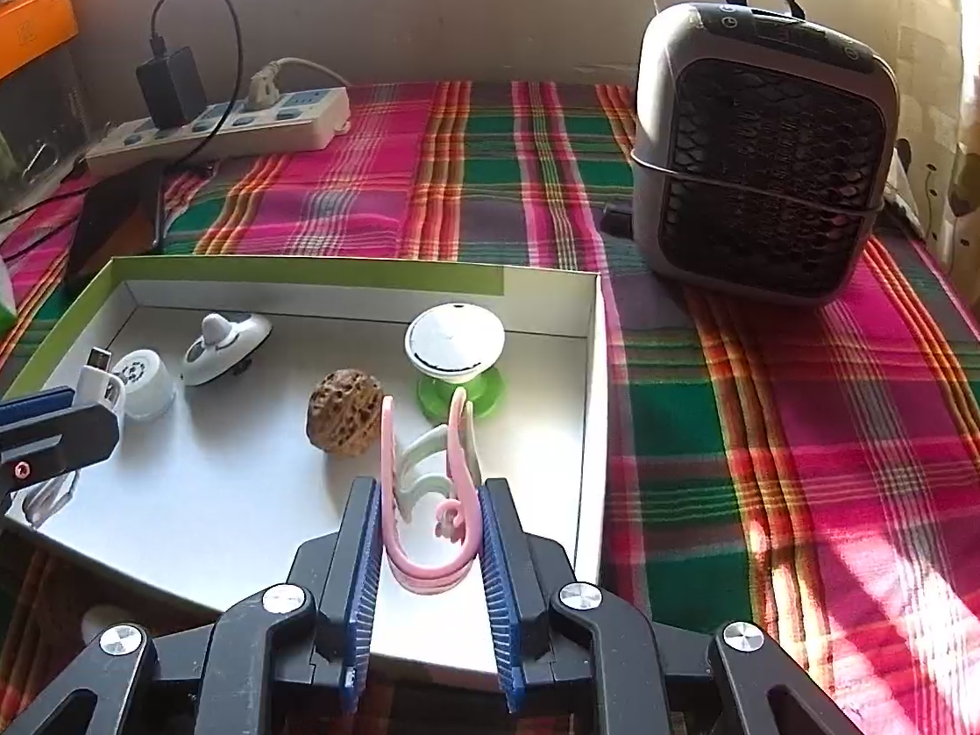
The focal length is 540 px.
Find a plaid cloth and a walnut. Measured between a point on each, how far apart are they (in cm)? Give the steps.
Plaid cloth: at (839, 476), depth: about 16.2 cm
Walnut: at (342, 413), depth: about 17.9 cm
Offset across the image: about 19.2 cm
Depth offset = 17.9 - 16.2 = 1.7 cm
Straight-line distance = sqrt(offset across the image^2 + depth offset^2) = sqrt(19.2^2 + 1.7^2) = 19.3 cm
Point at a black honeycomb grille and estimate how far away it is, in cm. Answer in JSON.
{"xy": [785, 136], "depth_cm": 16.3}
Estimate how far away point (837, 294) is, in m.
0.199
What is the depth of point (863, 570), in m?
0.134
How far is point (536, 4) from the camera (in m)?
0.418
